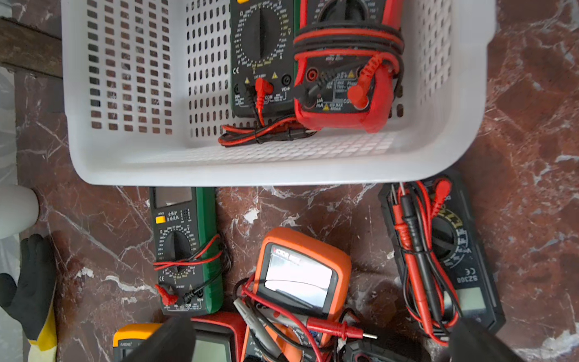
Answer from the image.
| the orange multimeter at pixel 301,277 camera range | 23.6 cm. |
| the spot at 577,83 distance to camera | 17.2 cm. |
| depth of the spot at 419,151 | 13.4 cm. |
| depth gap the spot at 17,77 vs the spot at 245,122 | 26.1 cm. |
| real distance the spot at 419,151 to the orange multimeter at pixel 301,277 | 14.6 cm. |
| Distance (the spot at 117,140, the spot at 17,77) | 44.8 cm. |
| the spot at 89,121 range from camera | 29.4 cm. |
